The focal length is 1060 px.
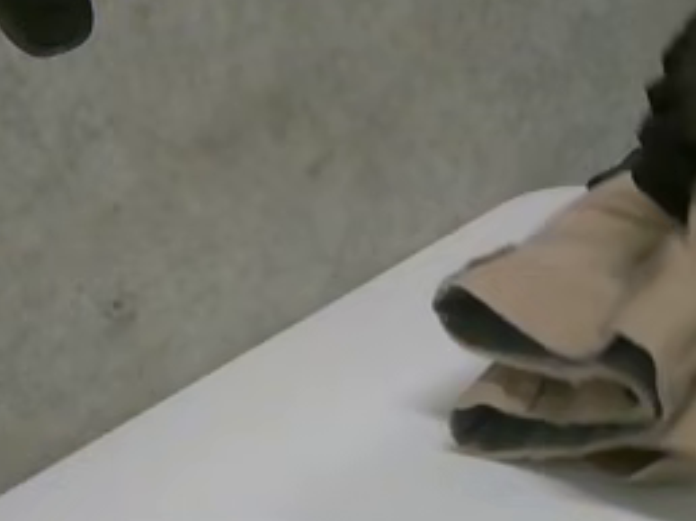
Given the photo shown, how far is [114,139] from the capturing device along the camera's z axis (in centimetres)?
75.8

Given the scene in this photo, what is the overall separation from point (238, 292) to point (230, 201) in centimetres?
7.0

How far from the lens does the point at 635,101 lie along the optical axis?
115.5cm

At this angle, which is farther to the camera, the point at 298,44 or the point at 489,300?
the point at 298,44

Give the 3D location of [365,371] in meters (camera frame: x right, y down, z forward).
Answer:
(0.013, 0.074, 0.711)

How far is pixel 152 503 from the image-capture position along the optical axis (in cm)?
62.2

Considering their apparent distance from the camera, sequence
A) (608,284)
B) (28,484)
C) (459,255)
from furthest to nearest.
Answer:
(459,255) > (28,484) > (608,284)

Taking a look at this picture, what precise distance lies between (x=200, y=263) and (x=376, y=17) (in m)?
0.268

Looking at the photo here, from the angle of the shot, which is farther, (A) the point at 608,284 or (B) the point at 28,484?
(B) the point at 28,484

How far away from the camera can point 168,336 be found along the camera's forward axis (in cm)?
79.0

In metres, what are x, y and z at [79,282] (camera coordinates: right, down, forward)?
(-0.181, 0.015, 0.745)

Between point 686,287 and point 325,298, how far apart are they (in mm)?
442

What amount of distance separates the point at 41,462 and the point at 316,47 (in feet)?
1.256

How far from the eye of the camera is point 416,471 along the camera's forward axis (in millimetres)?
553

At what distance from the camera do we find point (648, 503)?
1.490 feet

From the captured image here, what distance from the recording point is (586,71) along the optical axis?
1.100 metres

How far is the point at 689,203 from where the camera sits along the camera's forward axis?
0.533 m

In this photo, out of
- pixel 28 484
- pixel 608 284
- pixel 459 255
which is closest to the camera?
pixel 608 284

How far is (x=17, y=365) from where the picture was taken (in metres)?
0.719

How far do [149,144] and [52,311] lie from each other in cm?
13.7

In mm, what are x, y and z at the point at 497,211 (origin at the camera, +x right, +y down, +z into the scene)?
(142, -46, 996)

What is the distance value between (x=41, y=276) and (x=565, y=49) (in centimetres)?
59.4
